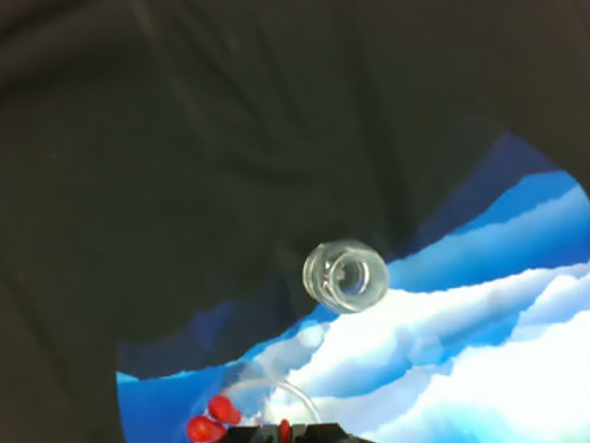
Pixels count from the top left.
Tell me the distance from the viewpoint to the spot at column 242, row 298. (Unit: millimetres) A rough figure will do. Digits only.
487
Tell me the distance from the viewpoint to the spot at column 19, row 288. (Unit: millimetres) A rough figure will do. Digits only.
470
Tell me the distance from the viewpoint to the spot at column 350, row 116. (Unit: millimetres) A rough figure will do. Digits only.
498
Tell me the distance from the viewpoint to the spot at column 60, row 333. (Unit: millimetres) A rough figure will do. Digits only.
472
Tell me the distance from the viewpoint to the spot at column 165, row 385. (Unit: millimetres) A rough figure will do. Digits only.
480
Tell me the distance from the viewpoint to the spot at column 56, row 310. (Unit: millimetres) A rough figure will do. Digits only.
472
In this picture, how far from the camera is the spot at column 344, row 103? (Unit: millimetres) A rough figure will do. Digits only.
498
